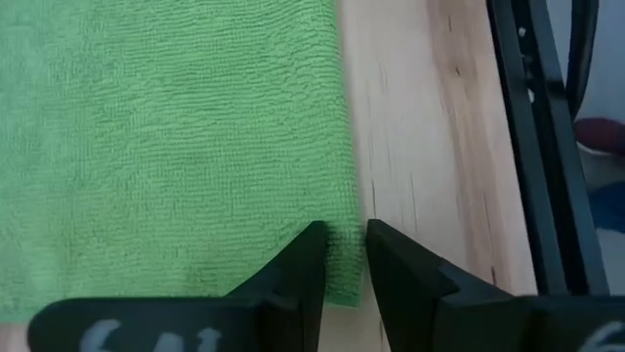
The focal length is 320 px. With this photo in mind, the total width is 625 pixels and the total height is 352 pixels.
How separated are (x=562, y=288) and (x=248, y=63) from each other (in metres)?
0.14

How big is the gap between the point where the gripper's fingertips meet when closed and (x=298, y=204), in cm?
1.9

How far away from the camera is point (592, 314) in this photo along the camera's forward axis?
0.113 feet

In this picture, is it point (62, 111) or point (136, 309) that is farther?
point (62, 111)

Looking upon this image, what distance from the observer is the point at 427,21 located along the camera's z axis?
121mm

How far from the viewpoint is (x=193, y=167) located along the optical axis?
11.8 cm

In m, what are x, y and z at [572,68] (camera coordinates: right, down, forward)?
(0.088, -0.038, 0.107)

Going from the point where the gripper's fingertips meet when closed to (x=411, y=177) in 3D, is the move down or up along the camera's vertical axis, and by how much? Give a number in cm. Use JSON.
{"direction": "up", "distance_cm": 2.0}

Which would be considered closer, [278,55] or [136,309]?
[136,309]

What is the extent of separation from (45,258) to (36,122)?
0.180 feet

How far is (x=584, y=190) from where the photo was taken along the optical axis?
10.4cm

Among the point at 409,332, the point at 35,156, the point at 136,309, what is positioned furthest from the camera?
the point at 35,156

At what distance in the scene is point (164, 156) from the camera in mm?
119

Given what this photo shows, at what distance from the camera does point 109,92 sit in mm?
126

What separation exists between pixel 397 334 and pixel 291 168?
63 millimetres

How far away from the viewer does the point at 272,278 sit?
0.214ft

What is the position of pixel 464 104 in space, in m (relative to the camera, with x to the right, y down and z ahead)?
(0.054, -0.027, 0.114)

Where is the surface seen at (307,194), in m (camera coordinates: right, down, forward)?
(-0.003, 0.005, 0.112)

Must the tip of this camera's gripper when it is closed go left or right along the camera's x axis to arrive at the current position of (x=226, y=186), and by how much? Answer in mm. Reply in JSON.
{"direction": "left", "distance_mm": 43}

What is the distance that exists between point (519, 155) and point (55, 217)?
17.1 cm

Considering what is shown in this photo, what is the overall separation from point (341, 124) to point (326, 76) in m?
0.02

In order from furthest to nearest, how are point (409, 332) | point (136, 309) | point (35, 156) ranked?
point (35, 156) → point (409, 332) → point (136, 309)

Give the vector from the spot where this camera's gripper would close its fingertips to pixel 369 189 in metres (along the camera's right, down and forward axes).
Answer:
(0.009, -0.016, 0.002)

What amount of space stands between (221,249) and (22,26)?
13.2 cm

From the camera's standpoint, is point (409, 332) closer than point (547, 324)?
No

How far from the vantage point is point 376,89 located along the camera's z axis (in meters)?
0.12

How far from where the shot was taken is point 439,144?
0.368 ft
